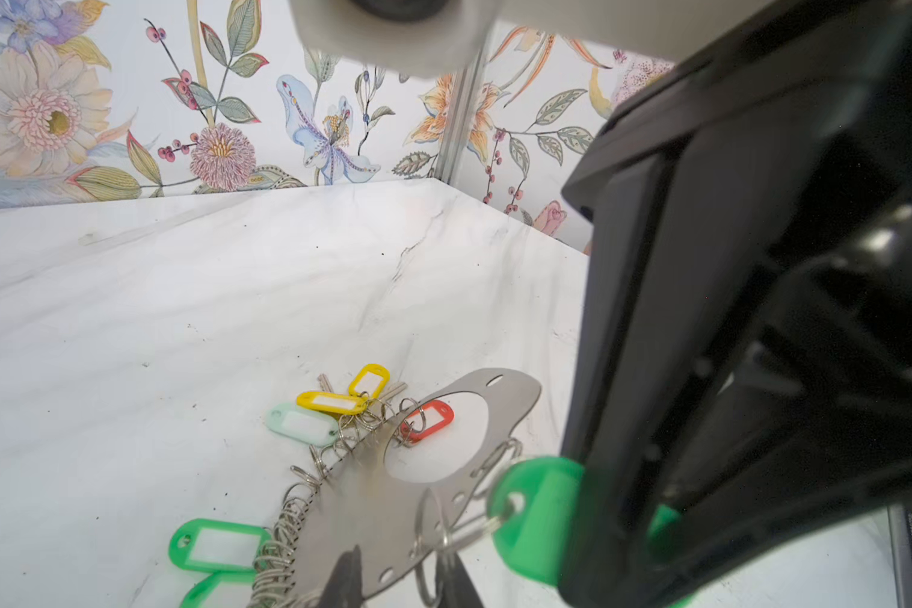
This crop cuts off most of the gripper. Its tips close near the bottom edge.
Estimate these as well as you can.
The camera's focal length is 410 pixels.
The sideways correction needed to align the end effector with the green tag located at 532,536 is 1.0 in to the right.
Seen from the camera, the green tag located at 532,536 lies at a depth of 3.0 in.
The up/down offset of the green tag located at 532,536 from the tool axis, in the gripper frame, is 1.0 in up.
